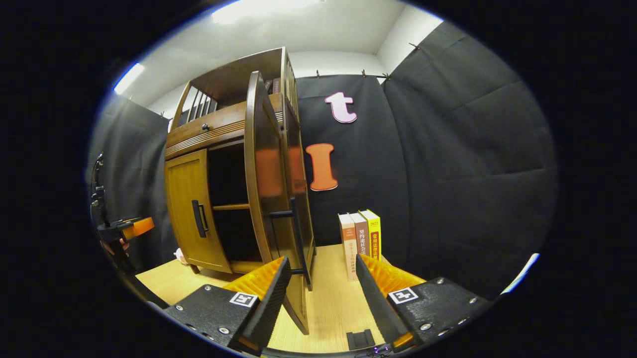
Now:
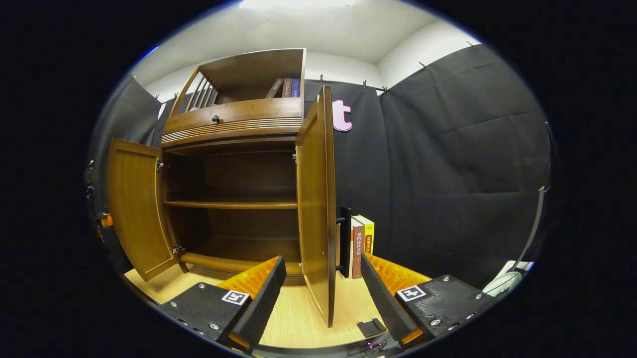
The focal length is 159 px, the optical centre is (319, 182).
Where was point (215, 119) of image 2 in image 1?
[204, 127]
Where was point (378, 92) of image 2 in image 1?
[380, 80]
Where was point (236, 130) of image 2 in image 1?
[225, 134]
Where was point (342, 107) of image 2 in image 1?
[343, 99]
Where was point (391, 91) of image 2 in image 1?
[392, 76]
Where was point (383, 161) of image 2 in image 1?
[395, 150]
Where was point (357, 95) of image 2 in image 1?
[357, 85]
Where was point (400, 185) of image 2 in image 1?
[417, 174]
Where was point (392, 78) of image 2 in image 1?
[392, 64]
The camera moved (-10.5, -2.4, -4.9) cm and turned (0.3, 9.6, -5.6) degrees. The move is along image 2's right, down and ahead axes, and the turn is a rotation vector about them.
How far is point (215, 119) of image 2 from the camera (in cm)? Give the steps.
Same point in image 1: (204, 127)
Lens distortion: too large to triangulate
Depth ≈ 41.7 cm
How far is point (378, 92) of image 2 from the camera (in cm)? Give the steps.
Same point in image 1: (380, 80)
Lens distortion: too large to triangulate
Depth ≈ 127.3 cm
